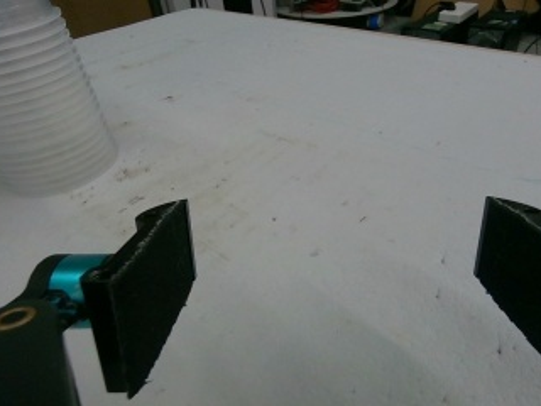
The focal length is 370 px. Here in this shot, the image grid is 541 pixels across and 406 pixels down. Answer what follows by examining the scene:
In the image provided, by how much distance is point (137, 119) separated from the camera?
0.963ft

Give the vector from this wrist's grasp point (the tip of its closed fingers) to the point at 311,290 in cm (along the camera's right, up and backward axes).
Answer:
(0.1, -2.8, -4.1)

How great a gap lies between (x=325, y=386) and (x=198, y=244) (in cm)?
9.0

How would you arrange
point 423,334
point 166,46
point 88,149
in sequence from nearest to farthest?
1. point 423,334
2. point 88,149
3. point 166,46

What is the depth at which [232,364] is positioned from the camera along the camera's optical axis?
132 millimetres

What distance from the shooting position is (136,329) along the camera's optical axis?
0.227ft

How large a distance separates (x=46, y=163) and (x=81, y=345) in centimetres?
12.5

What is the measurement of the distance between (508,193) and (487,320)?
82 mm

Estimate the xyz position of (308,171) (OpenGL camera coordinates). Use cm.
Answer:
(2.3, 1.9, -21.7)

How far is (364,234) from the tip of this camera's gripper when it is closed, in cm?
6.9

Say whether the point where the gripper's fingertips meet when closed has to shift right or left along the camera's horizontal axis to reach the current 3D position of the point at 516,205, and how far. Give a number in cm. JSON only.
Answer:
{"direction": "right", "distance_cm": 4.5}

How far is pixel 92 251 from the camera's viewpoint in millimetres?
185

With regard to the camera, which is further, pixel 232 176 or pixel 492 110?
pixel 492 110

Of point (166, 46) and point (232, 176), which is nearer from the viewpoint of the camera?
point (232, 176)

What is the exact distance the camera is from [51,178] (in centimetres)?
22.0

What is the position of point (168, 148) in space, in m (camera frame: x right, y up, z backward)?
(-0.069, 0.037, -0.255)

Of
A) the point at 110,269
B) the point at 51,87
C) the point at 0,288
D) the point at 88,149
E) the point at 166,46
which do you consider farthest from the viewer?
the point at 166,46

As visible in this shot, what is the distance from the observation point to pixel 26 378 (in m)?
0.048

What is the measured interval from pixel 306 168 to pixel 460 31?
183.2 cm

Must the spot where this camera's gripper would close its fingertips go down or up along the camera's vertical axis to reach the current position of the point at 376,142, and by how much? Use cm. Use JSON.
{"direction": "up", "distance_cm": 4.7}

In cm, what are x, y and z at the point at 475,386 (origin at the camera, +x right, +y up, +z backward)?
(6.7, -6.0, -11.5)

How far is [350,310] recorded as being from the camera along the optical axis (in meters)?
0.143

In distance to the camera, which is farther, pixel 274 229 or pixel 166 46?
pixel 166 46

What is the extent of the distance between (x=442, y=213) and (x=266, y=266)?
0.091 m

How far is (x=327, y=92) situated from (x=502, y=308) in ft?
0.795

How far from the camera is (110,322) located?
0.064 metres

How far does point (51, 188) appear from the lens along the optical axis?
22.3cm
